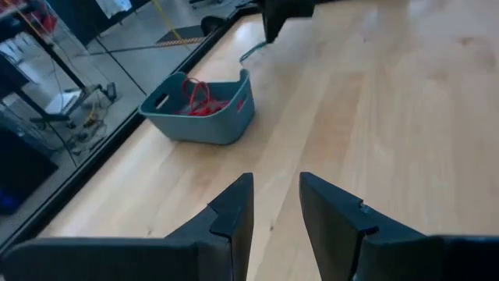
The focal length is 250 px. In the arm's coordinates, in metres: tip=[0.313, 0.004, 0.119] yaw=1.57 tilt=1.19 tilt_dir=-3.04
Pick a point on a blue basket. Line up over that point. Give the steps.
Blue basket: pixel (219, 128)
Where the gripper would land: below the picture
Offset right in the picture ≈ -0.075 m
Offset up in the picture ≈ 0.171 m
Picture right, in the arm's axes = (cos(yaw), sin(yaw)) = (cos(1.57), sin(1.57)) = (0.001, 1.000)
Picture up, in the arm's axes = (-sin(yaw), cos(yaw)) = (-1.000, 0.001)
Move = offset right * picture right + offset up * picture up = -0.075 * (0.001, 1.000) + 0.171 * (-1.000, 0.001) = (-0.171, -0.075) m
Goal = tip + move = (0.313, 0.004) + (-0.171, -0.075) = (0.142, -0.071) m
Length of the move = sqrt((-0.171)^2 + (-0.075)^2) = 0.187 m
Lined up before moving (within 0.02 m)? 0.187 >= 0.02, so no
